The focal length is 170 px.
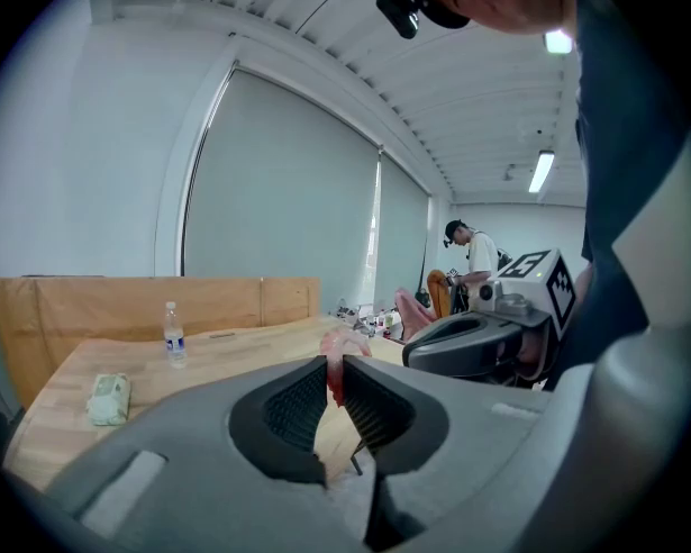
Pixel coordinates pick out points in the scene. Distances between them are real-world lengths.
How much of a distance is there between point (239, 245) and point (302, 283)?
19.70 inches

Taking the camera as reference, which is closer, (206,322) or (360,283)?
(206,322)

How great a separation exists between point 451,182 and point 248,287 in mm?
4243

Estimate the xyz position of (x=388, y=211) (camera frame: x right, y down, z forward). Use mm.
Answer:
(577, -868, 2166)

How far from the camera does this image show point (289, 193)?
3.964ft

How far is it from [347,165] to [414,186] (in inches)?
64.91

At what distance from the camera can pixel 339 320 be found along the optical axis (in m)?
1.118

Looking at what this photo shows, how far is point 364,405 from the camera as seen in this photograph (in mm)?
81

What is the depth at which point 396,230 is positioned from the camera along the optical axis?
2.357 m

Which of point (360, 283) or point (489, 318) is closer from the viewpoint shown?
point (489, 318)

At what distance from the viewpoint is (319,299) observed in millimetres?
1214

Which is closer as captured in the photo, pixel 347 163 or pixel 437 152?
pixel 347 163

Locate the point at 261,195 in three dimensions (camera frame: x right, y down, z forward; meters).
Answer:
(-0.595, -0.580, 1.054)

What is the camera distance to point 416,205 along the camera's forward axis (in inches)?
109.17

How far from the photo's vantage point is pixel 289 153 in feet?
3.732

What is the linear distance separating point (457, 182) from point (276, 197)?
380.0 centimetres

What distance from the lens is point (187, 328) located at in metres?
0.612

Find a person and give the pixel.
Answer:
(475, 259)
